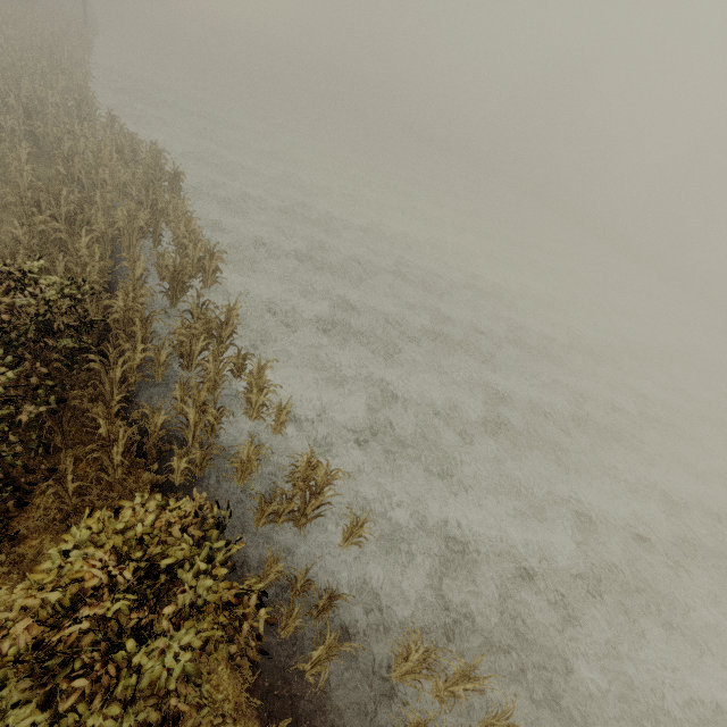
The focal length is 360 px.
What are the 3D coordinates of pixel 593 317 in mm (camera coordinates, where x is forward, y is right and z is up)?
(26172, 16562, 3312)

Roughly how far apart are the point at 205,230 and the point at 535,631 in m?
18.0

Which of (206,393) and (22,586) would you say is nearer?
(22,586)

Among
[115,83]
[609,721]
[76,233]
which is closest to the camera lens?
[609,721]

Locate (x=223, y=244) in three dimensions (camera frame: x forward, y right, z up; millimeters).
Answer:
(15703, -6060, 5128)

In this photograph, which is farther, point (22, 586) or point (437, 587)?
point (437, 587)

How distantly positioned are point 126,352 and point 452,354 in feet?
38.6

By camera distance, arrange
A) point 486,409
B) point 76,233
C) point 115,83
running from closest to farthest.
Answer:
1. point 76,233
2. point 486,409
3. point 115,83

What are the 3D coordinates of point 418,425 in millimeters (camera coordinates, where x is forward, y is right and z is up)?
(11789, 1787, -2008)

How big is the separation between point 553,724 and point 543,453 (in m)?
7.48

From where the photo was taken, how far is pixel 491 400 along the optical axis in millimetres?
14148

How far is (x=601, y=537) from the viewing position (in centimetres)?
1101

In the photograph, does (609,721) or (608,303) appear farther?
(608,303)

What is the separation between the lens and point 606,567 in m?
10.3

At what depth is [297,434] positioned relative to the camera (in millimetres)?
9914

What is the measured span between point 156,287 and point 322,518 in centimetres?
932

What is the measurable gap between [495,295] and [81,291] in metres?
20.5

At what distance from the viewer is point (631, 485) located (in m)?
13.4

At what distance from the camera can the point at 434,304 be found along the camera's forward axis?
1842 centimetres

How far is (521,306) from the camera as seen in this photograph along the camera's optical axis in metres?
22.7

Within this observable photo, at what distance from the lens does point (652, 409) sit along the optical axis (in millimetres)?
18484
